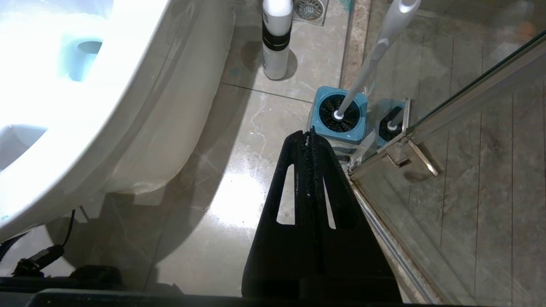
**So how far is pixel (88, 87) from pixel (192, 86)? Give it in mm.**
About 312 millimeters.

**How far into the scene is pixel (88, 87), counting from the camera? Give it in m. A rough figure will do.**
About 0.28 meters.

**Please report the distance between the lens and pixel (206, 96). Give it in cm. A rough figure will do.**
About 65 centimeters.

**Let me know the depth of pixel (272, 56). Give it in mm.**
About 615 millimeters.

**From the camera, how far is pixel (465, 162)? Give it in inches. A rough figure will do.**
About 12 inches.

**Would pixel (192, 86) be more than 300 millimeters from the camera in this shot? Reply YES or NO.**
YES.

